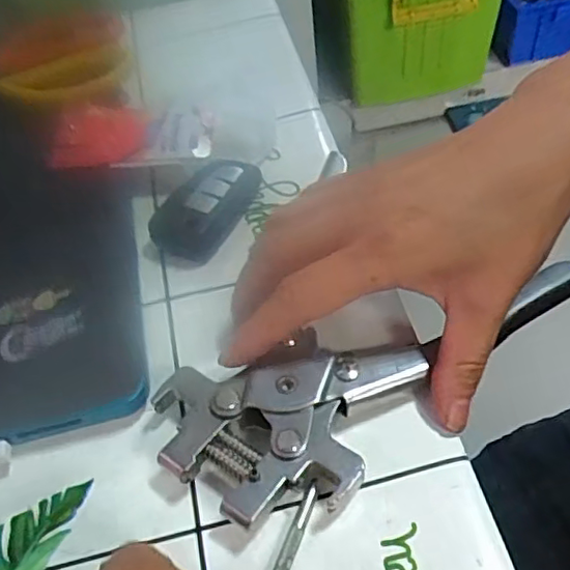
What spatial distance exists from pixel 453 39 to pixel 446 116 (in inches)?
7.63

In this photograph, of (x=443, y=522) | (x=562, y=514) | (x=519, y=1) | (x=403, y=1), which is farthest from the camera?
(x=519, y=1)

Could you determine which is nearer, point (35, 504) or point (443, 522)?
point (443, 522)

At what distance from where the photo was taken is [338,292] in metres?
0.23

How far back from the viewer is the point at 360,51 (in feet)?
4.45

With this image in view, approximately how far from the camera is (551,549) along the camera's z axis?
325 mm

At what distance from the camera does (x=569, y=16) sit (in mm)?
1374

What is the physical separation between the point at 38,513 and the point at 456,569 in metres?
0.16

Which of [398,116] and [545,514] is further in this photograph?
[398,116]

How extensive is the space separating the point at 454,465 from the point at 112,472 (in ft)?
0.44

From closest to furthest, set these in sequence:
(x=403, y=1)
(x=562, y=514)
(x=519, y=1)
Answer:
(x=562, y=514), (x=403, y=1), (x=519, y=1)

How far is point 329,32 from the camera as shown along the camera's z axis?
1380 millimetres

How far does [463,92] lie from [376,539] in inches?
57.08

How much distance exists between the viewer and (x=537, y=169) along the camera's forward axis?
218 millimetres

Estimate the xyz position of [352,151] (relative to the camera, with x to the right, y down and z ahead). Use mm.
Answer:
(168, -324, 1556)

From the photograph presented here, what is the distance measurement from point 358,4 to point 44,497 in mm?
1204

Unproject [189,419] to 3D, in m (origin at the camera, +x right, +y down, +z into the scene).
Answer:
(-0.037, 0.052, 0.239)

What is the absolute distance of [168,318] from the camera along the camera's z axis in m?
0.29

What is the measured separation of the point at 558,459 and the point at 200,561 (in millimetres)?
236

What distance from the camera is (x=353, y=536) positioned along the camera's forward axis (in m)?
0.22

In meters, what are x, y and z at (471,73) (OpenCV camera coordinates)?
(0.431, -0.487, 1.468)

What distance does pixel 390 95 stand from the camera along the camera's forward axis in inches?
57.66

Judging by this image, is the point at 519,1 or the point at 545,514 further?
the point at 519,1
